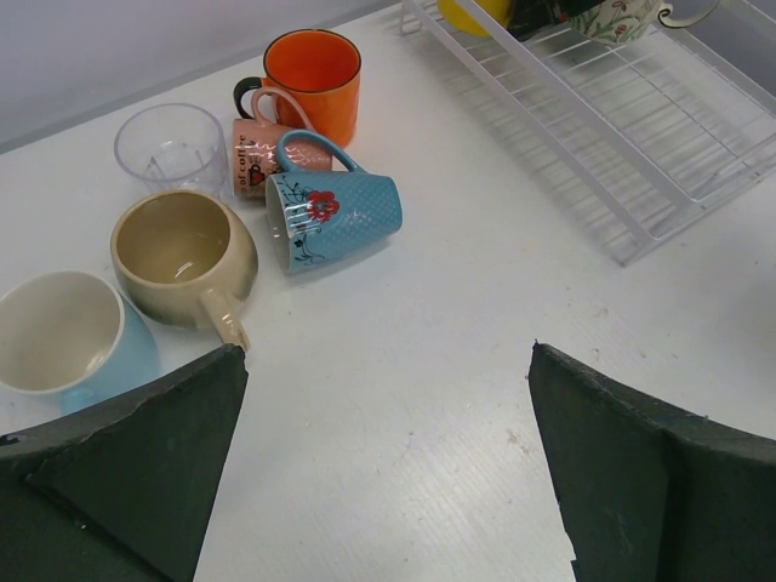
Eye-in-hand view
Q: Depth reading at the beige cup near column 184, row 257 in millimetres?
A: From where the picture was taken, the beige cup near column 184, row 257 is about 400 mm away.
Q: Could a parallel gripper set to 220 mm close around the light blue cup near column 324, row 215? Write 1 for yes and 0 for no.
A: 1
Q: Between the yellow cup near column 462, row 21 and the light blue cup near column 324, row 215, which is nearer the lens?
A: The nearer to the camera, of the light blue cup near column 324, row 215 and the yellow cup near column 462, row 21, is the light blue cup.
